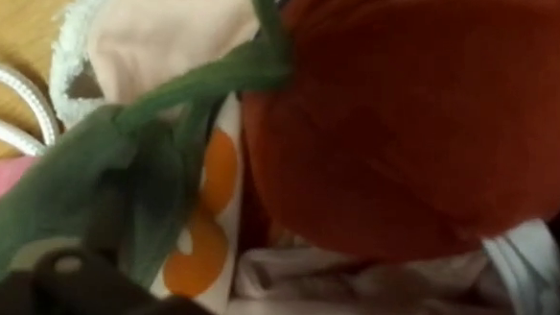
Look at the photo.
Q1. Estimate the camera's range to the surface at [339, 119].
A1. 13.4 centimetres

Q2. Does the surface at [150, 238] appear closer to the camera than the surface at [357, 133] in this picture? (yes/no)
A2. No

Q3. Can you tell how far the surface at [538, 67] is from the camera?
A3. 12.7 centimetres

Q4. How far do you reckon the surface at [7, 35] is from the surface at [357, 133]?
A4. 15.3 centimetres

Q5. quick q: the surface at [462, 109] farther from cam than the surface at [53, 85]? (yes/no)
A5. No

Q6. How far away does the surface at [7, 35] sit from the point where this was shot?
A6. 23.3 centimetres

